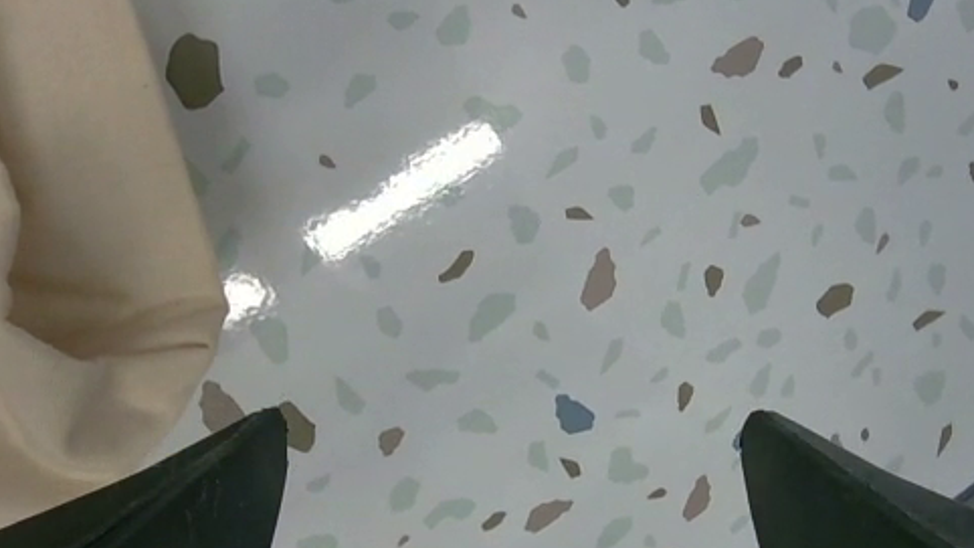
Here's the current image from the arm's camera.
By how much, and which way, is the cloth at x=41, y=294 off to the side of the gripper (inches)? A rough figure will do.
That's 5 in to the left.
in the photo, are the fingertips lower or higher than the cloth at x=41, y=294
The fingertips are lower in the photo.
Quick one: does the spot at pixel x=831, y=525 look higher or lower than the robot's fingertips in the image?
The spot at pixel x=831, y=525 is lower in the image.
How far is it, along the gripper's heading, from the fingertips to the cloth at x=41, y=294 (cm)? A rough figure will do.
Approx. 6 cm.
